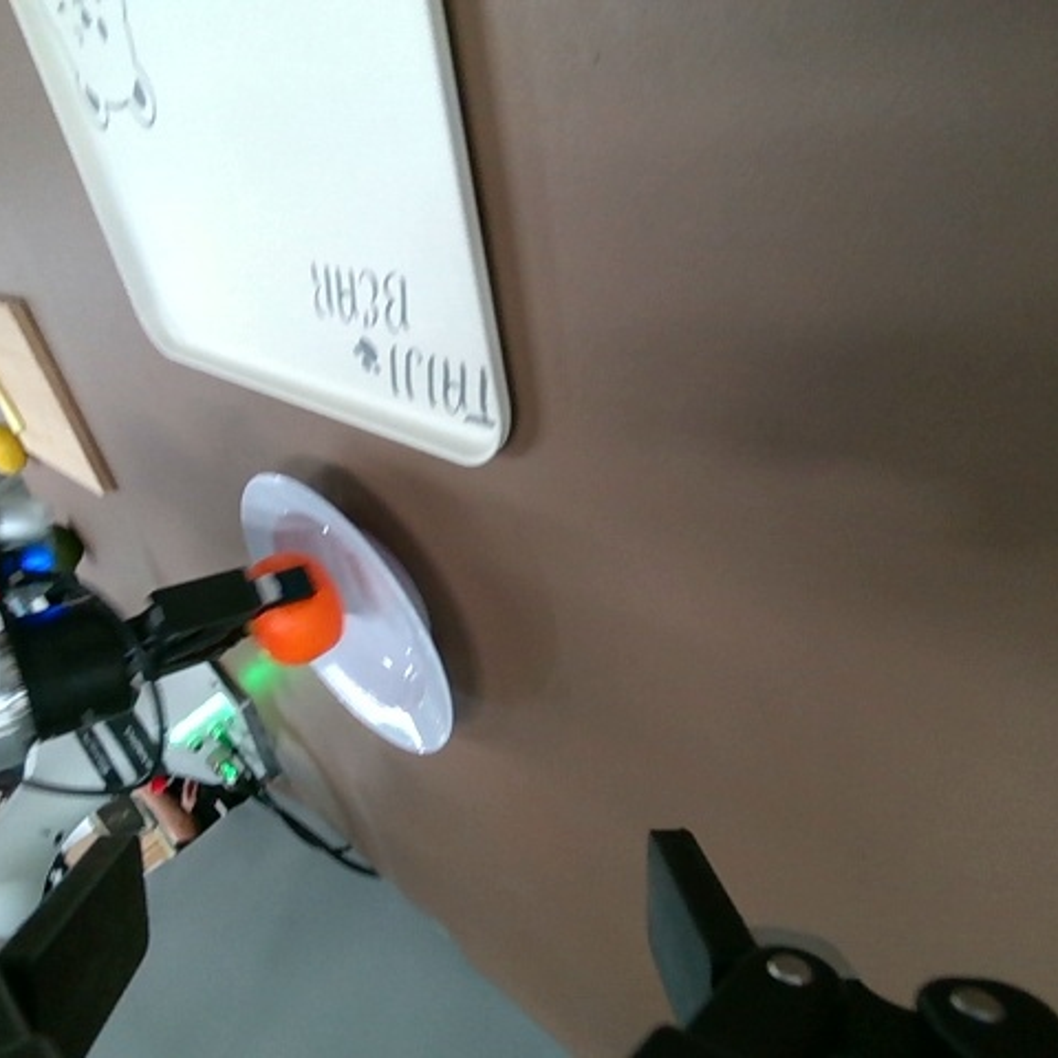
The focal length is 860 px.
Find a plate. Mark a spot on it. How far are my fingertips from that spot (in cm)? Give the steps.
Where the fingertips would meet: pixel (398, 843), depth ≈ 16.4 cm
Plate: pixel (384, 651), depth ≈ 60.9 cm
Ahead = object depth - fingertip depth = 60.9 - 16.4 = 44.5 cm
Right of the fingertips ≈ -3.9 cm
Down from the fingertips ≈ 2.5 cm
Straight-line distance = √(ahead² + right² + down²) = √(44.5² + (-3.9)² + 2.5²) = 44.7 cm
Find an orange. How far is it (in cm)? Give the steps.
Location: (296, 613)
Edges: (263, 609), (342, 609)
Size in the image = 342 - 263 = 79 px
Actual size ≈ 5.2 cm
Distance = focal length · actual size / size in the image = 860 · 5.2 / 79 = 56.6 cm
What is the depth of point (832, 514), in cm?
28.3
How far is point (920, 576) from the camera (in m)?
0.270
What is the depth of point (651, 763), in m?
0.445
